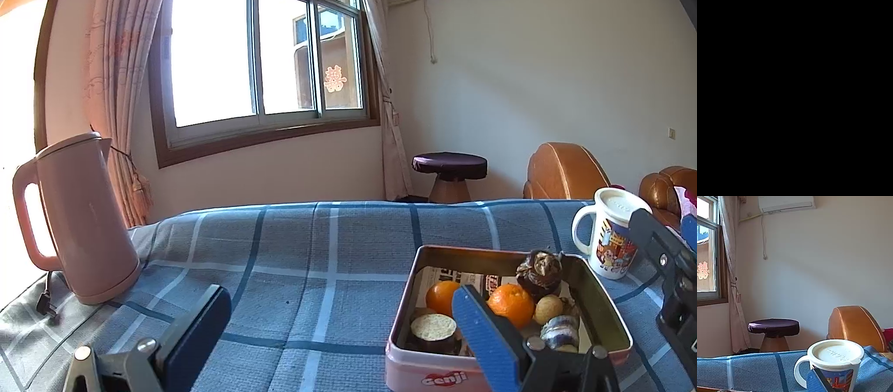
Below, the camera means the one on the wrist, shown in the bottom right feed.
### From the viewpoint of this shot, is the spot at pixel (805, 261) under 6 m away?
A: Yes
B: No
A

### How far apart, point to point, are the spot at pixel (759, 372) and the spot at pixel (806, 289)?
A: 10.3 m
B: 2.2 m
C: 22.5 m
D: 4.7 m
B

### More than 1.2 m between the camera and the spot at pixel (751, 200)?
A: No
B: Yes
B

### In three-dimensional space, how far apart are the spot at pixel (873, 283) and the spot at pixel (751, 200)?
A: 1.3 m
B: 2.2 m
B

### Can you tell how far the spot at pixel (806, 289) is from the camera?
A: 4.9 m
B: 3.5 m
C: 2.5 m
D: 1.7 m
C

